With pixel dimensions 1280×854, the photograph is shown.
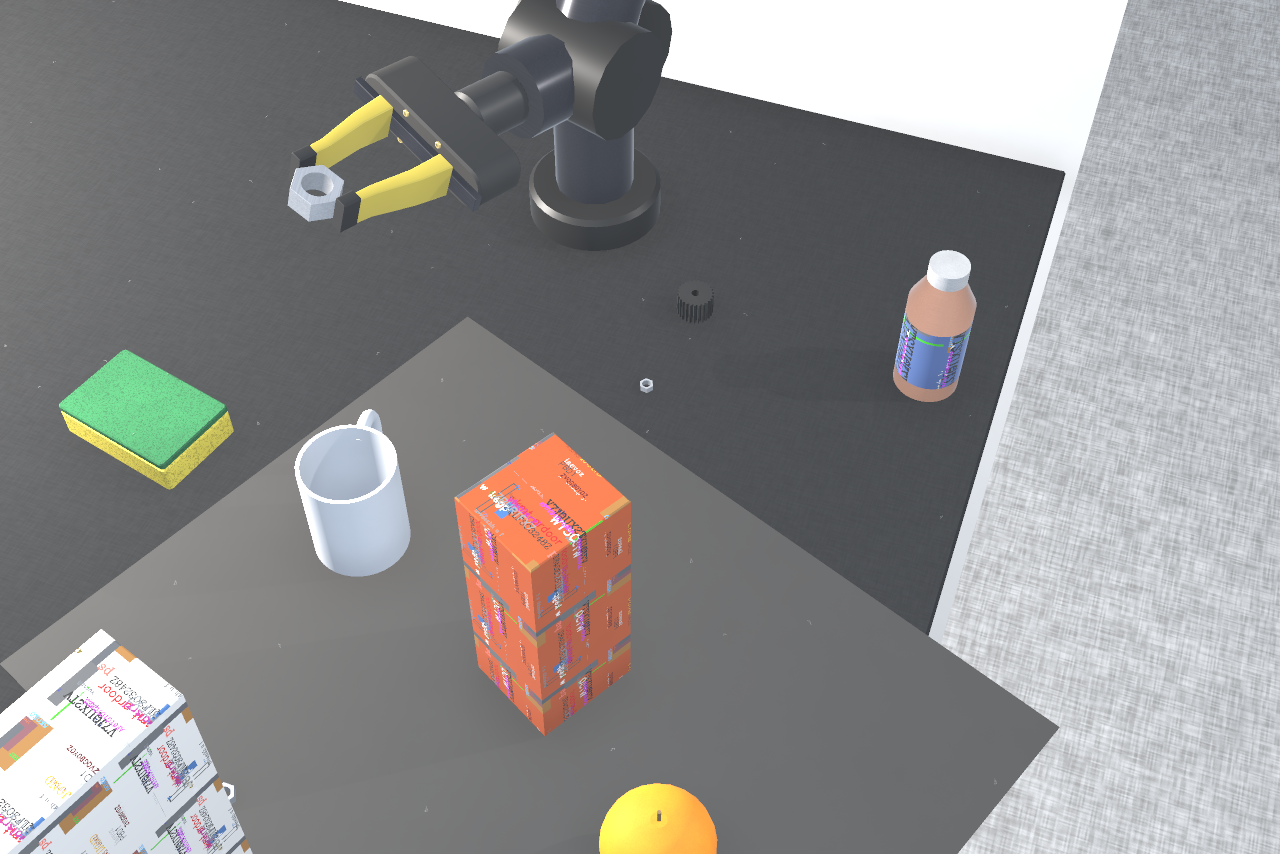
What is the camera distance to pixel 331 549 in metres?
1.06

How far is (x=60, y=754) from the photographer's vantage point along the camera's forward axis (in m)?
0.67

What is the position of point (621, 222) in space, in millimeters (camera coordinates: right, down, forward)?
(-15, -170, 1276)

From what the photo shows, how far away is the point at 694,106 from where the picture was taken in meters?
1.42

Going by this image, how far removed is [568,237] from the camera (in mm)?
1287

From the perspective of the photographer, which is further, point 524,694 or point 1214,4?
point 1214,4

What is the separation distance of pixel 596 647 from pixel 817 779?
16.6 cm

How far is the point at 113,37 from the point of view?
4.875 feet

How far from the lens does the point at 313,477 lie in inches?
42.26

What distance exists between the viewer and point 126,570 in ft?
3.56

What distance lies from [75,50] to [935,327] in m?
0.88

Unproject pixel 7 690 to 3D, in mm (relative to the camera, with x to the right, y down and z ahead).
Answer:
(-421, 176, 1025)

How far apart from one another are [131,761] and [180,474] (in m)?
0.48

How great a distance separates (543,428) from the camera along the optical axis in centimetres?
117.2

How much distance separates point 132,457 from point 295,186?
10.36 inches

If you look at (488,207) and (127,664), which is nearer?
(127,664)

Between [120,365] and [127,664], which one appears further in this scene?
[120,365]
